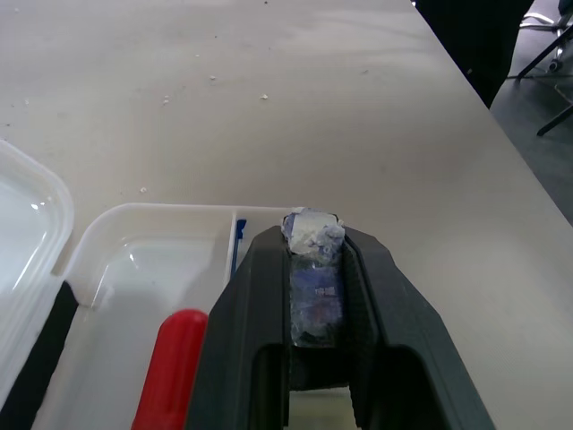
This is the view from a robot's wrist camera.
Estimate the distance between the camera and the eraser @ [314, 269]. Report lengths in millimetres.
82

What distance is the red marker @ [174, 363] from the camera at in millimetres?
86

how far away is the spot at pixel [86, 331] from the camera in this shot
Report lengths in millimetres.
110

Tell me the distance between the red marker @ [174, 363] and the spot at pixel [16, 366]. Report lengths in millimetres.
48

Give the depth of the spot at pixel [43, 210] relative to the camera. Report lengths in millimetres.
132

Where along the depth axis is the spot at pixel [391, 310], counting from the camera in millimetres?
63

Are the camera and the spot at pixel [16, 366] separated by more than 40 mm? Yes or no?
yes

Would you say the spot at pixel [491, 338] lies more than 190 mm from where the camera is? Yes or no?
no

